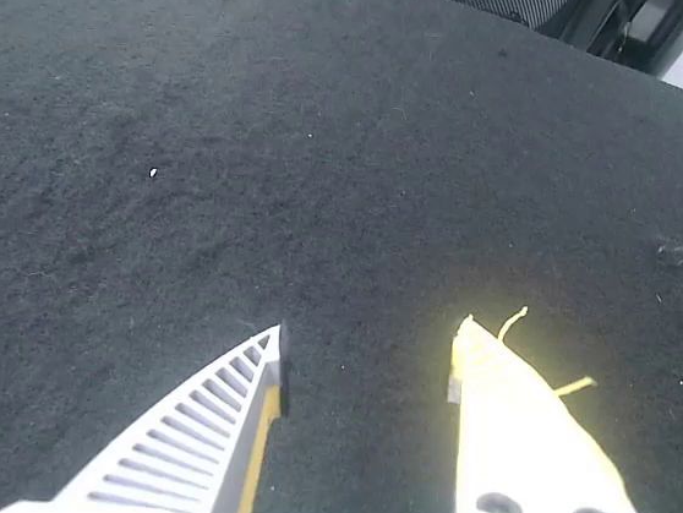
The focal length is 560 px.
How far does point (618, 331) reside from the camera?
0.779 feet

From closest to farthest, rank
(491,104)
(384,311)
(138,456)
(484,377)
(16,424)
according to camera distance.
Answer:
(138,456)
(484,377)
(16,424)
(384,311)
(491,104)

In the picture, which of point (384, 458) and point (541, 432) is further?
point (384, 458)

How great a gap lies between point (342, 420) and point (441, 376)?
1.65 inches

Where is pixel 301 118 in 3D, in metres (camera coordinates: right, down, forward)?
(-0.019, -0.067, 0.267)

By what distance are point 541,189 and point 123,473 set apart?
9.57 inches

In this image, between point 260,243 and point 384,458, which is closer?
point 384,458

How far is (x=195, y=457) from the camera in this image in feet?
0.275

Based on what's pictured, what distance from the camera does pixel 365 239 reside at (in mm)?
234

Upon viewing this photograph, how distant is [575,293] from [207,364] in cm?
15.8

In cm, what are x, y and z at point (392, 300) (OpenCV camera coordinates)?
(2.0, 1.7, 22.0)

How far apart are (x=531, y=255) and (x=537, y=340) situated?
0.043m

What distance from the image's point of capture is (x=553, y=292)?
0.241 metres

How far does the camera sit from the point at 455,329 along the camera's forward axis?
219mm

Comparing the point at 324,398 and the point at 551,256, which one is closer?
the point at 324,398

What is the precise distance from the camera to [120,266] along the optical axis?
8.04 inches

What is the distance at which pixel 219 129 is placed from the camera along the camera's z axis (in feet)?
0.826

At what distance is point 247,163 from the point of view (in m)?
0.244

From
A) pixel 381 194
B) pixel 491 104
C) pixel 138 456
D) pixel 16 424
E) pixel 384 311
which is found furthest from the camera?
pixel 491 104

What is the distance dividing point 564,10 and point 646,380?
0.368m

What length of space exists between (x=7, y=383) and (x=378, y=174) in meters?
0.166

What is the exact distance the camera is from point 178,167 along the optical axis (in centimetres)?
23.5

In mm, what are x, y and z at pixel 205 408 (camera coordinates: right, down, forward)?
(-23, 26, 95)
